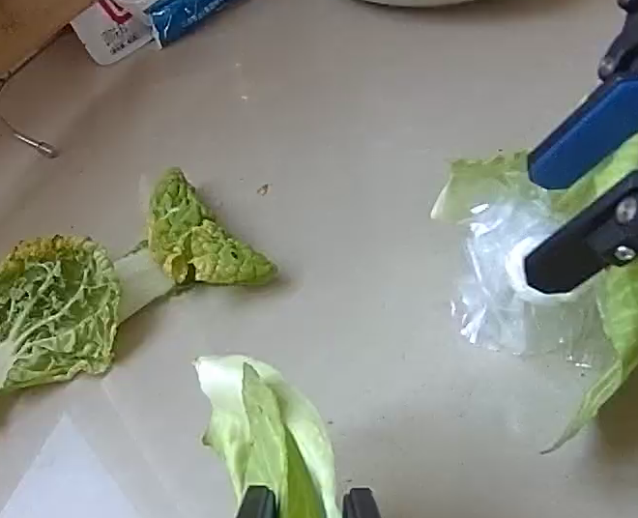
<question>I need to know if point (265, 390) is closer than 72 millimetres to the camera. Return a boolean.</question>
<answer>False</answer>
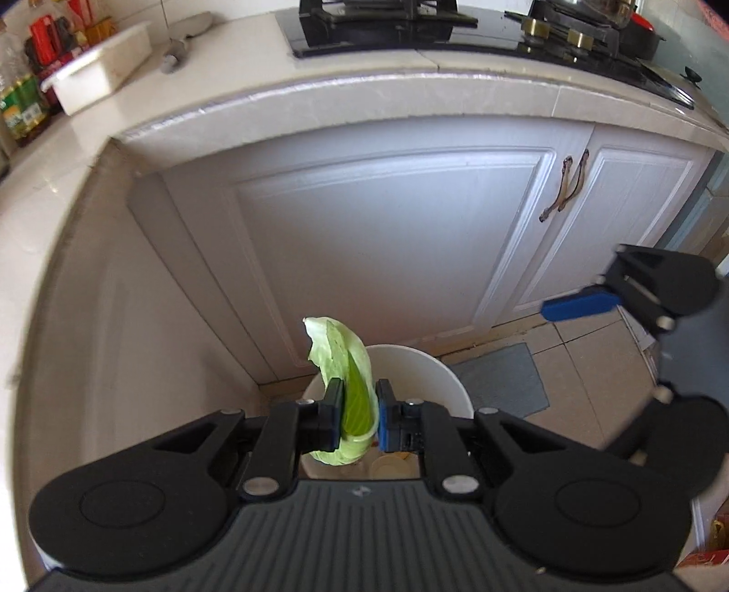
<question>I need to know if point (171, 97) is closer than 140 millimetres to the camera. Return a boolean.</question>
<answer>False</answer>
